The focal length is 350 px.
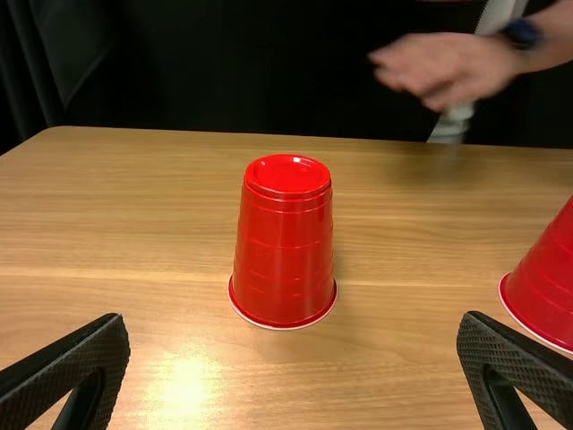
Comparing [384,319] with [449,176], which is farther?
[449,176]

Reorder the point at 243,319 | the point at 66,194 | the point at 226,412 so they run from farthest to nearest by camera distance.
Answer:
the point at 66,194 > the point at 243,319 > the point at 226,412

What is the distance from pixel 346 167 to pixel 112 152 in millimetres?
349

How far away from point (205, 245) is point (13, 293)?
162mm

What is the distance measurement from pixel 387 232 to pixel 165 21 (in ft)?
1.726

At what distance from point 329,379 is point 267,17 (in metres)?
0.571

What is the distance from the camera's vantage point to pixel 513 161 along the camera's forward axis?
1.863 feet

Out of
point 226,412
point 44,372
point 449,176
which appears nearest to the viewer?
point 44,372

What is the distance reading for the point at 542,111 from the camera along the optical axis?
65.8 centimetres

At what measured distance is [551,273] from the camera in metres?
0.265

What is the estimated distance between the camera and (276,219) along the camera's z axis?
0.231 meters

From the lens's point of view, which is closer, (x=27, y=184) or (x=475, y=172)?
(x=27, y=184)

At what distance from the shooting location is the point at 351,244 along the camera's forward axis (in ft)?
1.202

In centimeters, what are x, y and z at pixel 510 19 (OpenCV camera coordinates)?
(35.1, -30.8, 55.0)

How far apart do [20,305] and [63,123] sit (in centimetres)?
52.1

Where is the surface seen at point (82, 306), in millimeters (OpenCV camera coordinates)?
(-167, 75, 280)

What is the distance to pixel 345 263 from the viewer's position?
1.116ft

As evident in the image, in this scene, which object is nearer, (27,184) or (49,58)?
(27,184)

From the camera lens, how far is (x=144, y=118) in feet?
2.252

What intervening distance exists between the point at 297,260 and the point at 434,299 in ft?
0.465

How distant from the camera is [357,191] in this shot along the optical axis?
46.0 centimetres

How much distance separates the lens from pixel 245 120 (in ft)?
2.236

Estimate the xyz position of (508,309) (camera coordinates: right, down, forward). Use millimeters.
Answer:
(189, 83, 299)
